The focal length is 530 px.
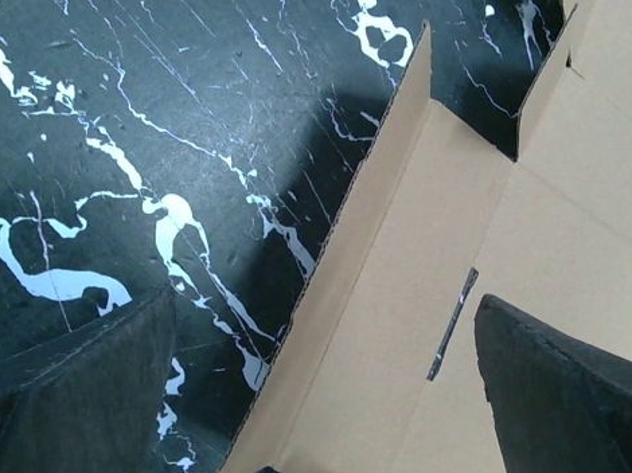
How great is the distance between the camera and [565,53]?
0.884 ft

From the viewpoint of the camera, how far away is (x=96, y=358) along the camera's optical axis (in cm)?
10.0

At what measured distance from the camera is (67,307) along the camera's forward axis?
0.197 meters

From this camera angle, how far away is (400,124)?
20.8 centimetres

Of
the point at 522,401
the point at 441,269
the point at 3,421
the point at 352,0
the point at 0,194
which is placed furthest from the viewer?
the point at 441,269

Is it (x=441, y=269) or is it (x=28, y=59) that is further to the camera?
(x=441, y=269)

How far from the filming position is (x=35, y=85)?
19.1 cm

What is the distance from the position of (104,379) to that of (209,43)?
153 mm

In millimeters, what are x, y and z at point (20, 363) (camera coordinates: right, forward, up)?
(-52, 93, -22)

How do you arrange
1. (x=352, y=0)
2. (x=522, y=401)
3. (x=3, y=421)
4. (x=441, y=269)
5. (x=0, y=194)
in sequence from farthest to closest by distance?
(x=441, y=269) > (x=352, y=0) > (x=0, y=194) > (x=522, y=401) > (x=3, y=421)

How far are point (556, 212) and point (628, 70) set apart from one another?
10.2 centimetres

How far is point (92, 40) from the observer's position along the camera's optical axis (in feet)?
0.648

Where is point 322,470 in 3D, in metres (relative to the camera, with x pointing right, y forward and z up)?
(0.003, 0.237, -0.106)

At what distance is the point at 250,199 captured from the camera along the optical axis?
0.221 meters

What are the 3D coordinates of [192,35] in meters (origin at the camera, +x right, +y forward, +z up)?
(-0.049, 0.211, 0.080)

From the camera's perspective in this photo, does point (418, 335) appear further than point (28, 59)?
Yes

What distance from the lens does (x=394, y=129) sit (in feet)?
0.667

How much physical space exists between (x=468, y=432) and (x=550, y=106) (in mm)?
178

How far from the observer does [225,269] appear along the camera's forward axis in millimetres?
218

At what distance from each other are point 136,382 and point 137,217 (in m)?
0.098

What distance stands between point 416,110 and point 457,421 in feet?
0.509

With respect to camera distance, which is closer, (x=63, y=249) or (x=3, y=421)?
(x=3, y=421)

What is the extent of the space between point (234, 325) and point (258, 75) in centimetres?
10.5
